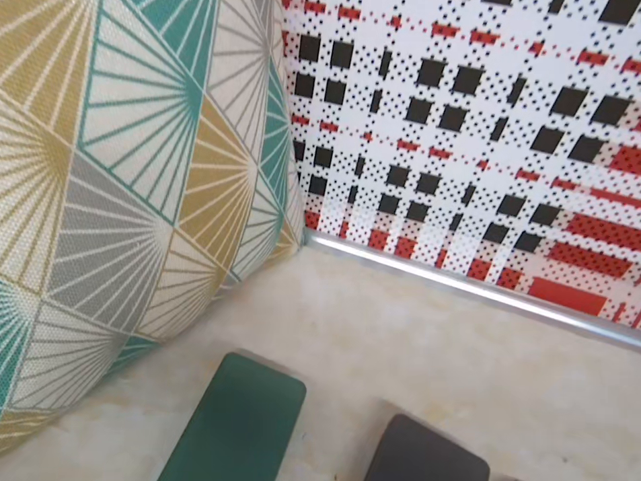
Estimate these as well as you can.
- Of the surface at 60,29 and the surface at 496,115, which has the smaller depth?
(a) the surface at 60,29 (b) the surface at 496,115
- a
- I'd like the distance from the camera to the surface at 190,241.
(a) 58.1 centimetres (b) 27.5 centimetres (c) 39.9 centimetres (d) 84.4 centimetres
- b
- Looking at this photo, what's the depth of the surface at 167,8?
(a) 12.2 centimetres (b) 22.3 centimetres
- b
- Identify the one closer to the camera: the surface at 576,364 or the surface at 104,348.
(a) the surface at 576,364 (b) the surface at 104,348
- b
